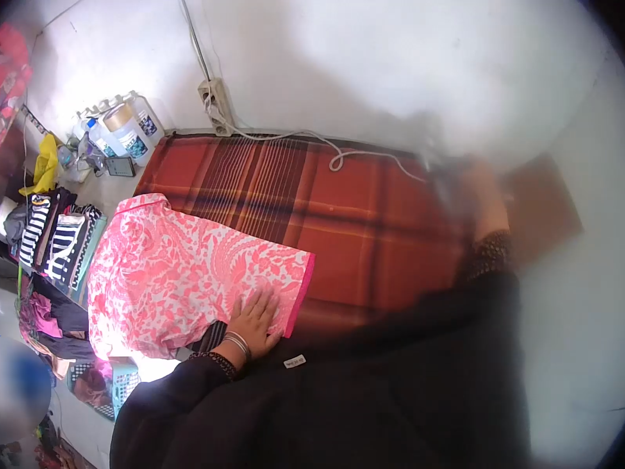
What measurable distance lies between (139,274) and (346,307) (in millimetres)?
501

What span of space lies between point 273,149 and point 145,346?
0.586m

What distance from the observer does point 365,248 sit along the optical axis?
1.749 feet

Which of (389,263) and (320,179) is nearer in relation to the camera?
(389,263)

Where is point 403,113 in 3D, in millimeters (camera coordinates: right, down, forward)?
(241, -318, 540)

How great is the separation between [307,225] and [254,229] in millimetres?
124

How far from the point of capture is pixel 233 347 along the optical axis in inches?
15.62

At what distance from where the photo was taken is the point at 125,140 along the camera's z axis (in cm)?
51.8

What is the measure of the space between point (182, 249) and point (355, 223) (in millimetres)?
421

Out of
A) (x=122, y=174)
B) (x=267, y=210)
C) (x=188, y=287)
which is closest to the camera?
(x=188, y=287)

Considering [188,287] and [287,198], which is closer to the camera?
[188,287]

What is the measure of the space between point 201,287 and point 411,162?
60.6 cm

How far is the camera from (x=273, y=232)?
544 mm

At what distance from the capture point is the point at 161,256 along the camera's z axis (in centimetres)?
50.5

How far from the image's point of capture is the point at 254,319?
1.479 ft

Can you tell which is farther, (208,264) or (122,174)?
(122,174)

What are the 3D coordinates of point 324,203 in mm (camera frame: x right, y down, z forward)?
(28, -75, 575)

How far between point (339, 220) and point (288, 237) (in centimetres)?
12.8

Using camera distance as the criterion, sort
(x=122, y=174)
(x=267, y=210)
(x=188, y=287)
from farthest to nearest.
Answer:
(x=122, y=174), (x=267, y=210), (x=188, y=287)

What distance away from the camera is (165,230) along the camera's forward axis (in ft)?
1.740

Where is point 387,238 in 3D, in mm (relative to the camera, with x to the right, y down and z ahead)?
(173, 8, 539)

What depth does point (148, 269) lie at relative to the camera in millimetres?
489

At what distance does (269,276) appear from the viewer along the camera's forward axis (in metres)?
0.502
